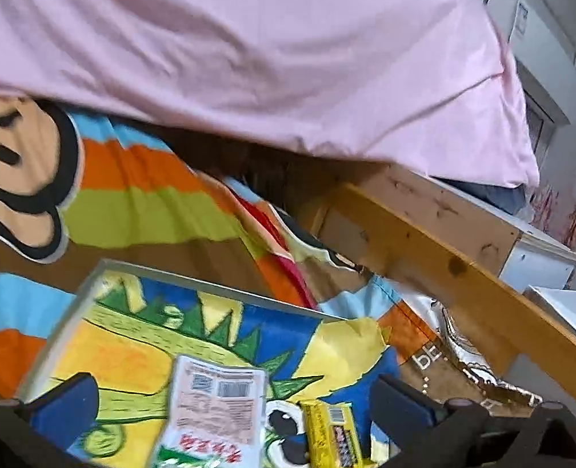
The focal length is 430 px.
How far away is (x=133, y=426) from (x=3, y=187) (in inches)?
12.62

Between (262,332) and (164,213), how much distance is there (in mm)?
200

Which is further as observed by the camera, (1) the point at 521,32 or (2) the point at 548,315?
(1) the point at 521,32

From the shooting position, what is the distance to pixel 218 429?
350mm

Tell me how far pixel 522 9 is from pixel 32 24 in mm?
1503

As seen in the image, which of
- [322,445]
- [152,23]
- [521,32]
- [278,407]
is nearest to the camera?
[322,445]

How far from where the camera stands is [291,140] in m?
0.68

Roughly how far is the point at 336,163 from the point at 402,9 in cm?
32.0

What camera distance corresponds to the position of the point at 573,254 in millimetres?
730

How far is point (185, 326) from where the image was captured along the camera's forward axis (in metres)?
0.46

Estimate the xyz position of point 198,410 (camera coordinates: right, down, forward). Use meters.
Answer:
(-0.081, 0.163, 0.363)

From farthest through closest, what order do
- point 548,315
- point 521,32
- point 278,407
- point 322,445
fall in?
point 521,32 > point 548,315 > point 278,407 > point 322,445

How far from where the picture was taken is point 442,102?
71.1 cm

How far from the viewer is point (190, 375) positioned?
39.5cm

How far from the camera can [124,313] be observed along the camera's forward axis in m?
0.45

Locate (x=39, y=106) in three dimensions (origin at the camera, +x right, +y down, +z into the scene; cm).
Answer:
(-35.0, -19.4, 51.6)

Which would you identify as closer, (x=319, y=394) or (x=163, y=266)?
(x=319, y=394)

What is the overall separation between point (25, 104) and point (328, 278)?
495 mm

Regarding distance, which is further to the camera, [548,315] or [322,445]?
[548,315]

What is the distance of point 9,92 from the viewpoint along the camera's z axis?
48.6cm

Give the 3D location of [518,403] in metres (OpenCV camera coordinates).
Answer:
(0.242, 0.165, 0.365)

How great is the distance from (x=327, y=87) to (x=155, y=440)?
0.57 meters

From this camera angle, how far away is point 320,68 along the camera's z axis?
0.64 m
